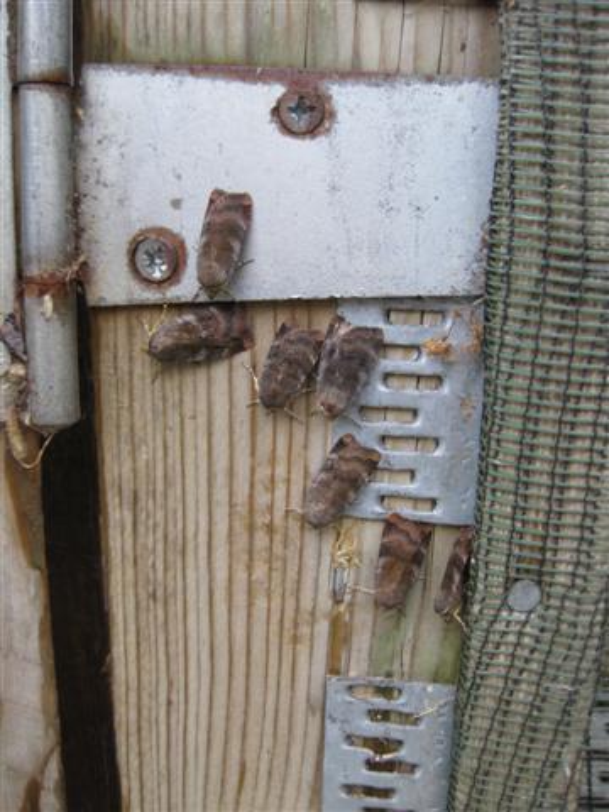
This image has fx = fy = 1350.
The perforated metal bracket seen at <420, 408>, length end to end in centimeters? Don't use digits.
Five centimetres.
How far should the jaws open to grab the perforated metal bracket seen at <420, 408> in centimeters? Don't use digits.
Four centimetres.
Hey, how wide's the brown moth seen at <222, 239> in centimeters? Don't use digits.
One centimetre.
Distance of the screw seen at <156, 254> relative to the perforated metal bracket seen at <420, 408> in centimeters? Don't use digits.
Seven centimetres.
